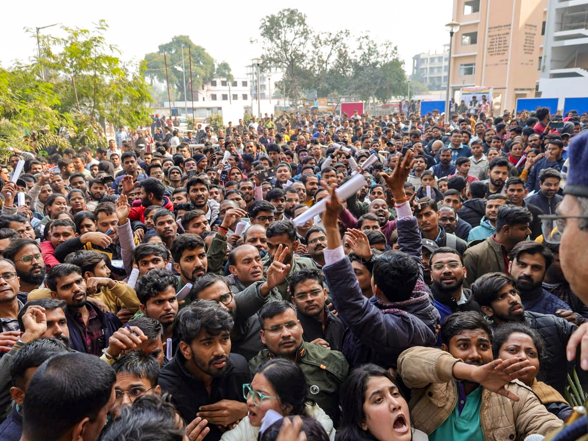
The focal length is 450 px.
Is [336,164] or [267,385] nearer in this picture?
[267,385]

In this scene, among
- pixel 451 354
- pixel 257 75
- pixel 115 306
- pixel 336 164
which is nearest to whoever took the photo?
pixel 451 354

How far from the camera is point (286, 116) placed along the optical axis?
97.3 feet

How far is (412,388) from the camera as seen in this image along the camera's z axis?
2.50 m

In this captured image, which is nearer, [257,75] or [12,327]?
[12,327]

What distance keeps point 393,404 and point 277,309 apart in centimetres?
96

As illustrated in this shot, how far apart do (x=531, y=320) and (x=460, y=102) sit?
28668 mm

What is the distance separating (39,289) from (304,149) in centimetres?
1069

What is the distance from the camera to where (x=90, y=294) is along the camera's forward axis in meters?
3.89

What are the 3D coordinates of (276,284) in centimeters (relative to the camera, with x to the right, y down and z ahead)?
(-13, 48, 339)

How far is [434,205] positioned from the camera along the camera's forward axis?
17.4 feet

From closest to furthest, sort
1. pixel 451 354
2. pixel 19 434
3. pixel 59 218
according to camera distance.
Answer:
pixel 19 434 < pixel 451 354 < pixel 59 218

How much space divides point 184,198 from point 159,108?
32.4 meters

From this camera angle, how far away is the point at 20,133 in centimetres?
1086

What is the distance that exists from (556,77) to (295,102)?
2312 centimetres

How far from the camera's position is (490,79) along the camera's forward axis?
133 feet

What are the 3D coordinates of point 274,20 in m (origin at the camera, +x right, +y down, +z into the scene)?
(-1.82, -18.89, 42.15)

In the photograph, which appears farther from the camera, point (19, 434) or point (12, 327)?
point (12, 327)

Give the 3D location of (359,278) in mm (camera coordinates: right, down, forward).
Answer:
(531, 468, 3644)

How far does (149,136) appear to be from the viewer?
2061 centimetres

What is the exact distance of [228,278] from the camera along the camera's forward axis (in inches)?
168

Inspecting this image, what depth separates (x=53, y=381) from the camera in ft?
6.04

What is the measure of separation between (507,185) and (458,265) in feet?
9.28
